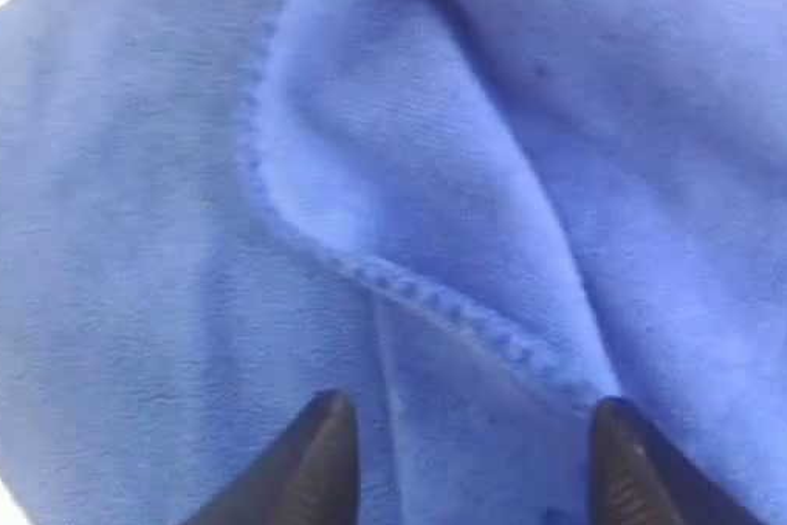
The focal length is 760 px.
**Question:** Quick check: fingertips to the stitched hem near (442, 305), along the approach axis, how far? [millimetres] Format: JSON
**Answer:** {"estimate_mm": 30}

